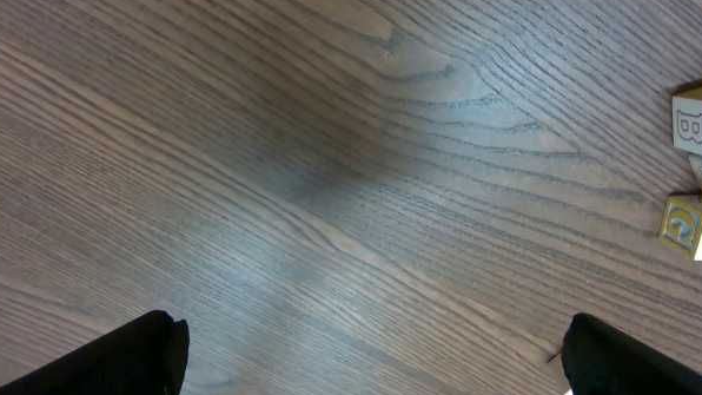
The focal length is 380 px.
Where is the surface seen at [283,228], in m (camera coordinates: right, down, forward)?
(-0.045, 0.020, 0.256)

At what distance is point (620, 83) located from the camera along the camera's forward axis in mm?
211

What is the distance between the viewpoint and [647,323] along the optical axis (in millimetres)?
264

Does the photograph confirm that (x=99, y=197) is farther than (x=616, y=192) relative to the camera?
Yes

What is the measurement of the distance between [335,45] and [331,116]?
3.9cm

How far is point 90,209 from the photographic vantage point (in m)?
0.261

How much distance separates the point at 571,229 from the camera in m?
0.243

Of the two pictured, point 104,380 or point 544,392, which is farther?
point 544,392

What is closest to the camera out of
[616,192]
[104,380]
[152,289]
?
[104,380]

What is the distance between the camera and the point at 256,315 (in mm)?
283

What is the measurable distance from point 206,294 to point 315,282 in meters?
0.080

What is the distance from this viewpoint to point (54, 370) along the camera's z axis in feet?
0.225

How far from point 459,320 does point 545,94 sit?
6.36 inches

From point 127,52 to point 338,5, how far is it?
12.5 centimetres

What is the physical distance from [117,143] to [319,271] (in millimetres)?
153

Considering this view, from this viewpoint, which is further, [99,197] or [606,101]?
[99,197]

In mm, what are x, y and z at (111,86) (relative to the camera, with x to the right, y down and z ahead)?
(-143, -66, 231)

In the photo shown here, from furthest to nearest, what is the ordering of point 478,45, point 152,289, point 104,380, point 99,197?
1. point 152,289
2. point 99,197
3. point 478,45
4. point 104,380

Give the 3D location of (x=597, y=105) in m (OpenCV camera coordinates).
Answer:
(0.143, -0.053, 0.216)

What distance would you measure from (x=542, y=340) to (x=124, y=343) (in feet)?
0.918

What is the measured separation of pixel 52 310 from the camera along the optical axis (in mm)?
293

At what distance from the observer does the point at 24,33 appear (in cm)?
22.4

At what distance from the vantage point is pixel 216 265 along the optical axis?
0.270 meters
